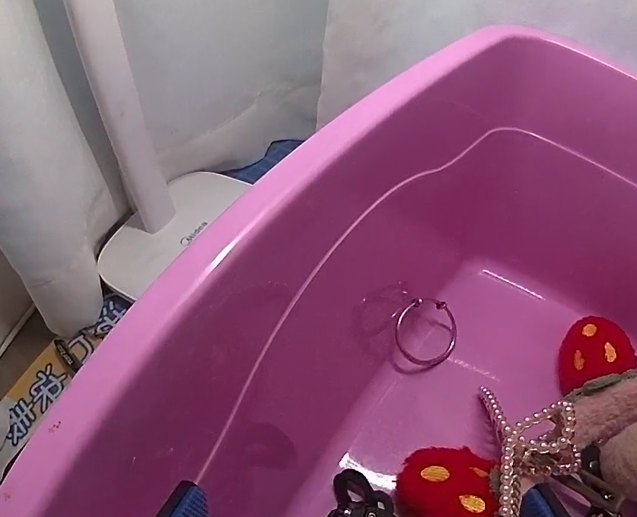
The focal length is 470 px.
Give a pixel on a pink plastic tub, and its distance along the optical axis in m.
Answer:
(243, 281), 0.131 m

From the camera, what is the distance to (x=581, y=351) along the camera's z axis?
0.26 metres

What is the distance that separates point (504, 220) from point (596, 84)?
0.392 feet

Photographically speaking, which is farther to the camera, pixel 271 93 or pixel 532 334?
pixel 271 93

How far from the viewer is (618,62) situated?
0.21 metres

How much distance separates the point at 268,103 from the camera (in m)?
0.41

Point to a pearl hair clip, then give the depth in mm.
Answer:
(532, 445), 203 mm

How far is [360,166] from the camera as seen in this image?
16.3cm

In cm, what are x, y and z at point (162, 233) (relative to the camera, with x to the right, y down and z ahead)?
(-12.5, -2.4, 36.3)

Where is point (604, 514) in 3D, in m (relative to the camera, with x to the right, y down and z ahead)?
(0.164, 0.139, 0.199)

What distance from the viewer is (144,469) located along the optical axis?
0.11 meters

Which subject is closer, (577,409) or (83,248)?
(577,409)

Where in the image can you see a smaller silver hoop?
(425,340)

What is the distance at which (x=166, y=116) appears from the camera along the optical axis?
1.055 feet

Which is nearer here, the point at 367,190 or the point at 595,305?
the point at 367,190

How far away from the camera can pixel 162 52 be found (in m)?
0.28

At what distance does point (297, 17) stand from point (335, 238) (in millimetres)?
285

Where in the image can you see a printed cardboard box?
[52, 388]

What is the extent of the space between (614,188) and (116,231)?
1.201ft

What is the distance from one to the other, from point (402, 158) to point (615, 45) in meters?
0.15

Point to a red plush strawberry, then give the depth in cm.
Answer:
(448,490), 20.8 cm

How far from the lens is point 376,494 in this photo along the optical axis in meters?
0.23
